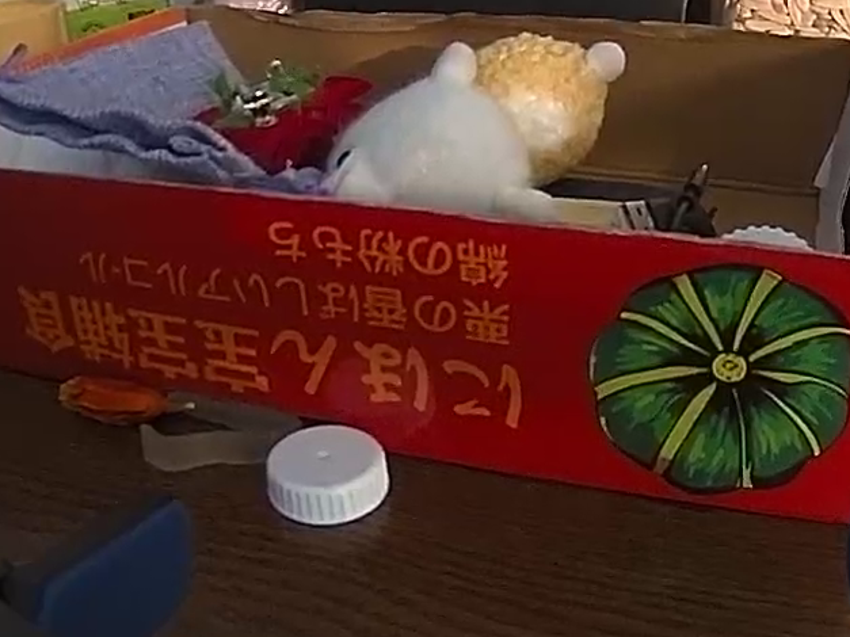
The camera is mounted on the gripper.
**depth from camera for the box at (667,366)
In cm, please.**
approx. 22.1 centimetres

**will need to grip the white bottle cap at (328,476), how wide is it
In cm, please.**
approx. 2.9 centimetres

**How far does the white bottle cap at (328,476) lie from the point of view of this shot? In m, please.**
approx. 0.232 metres

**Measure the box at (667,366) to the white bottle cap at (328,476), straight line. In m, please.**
approx. 0.083 metres

